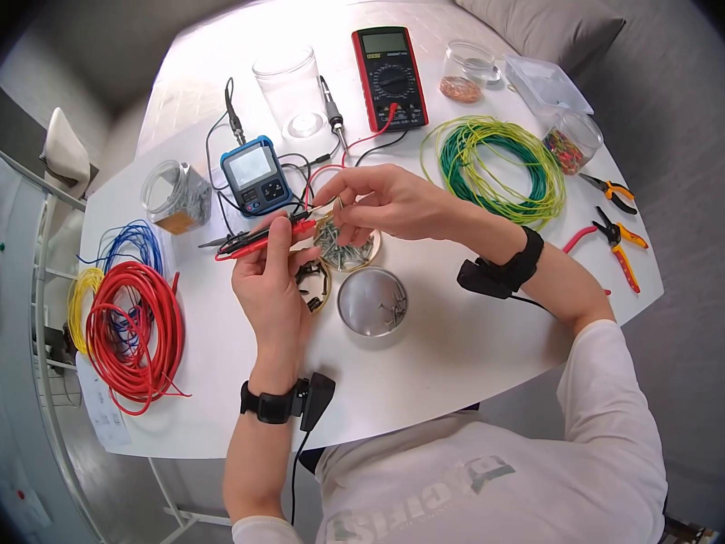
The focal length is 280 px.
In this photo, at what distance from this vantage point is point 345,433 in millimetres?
308

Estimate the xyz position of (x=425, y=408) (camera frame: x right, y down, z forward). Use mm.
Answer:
(76, 166, 308)

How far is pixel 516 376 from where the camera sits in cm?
30.9

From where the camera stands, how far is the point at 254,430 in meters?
0.239

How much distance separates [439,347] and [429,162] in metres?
0.257

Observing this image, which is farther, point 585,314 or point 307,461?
point 307,461

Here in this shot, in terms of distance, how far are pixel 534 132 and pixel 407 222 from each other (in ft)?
1.251

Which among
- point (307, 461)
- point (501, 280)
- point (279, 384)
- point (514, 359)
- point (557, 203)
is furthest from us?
point (307, 461)

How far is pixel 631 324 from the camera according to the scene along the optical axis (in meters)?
0.310

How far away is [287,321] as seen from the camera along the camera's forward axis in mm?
238

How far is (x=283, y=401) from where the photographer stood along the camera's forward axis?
0.818 ft

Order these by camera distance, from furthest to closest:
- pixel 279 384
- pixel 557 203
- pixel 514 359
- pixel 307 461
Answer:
pixel 307 461, pixel 557 203, pixel 514 359, pixel 279 384

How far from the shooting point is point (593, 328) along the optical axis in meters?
0.220

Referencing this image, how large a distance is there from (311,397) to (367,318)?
0.384 ft

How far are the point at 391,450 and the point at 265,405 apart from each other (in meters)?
0.217

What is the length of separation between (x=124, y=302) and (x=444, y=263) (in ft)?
1.701

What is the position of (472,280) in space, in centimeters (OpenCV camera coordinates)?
(12.4, 0.9, 29.9)

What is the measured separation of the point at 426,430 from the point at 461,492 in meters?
0.152

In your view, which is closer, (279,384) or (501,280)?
(279,384)

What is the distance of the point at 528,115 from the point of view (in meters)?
0.404

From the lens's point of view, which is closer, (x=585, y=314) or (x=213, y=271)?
(x=585, y=314)

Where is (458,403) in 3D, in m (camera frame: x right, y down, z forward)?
(0.120, 0.165, 0.310)

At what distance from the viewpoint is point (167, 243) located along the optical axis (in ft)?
1.244
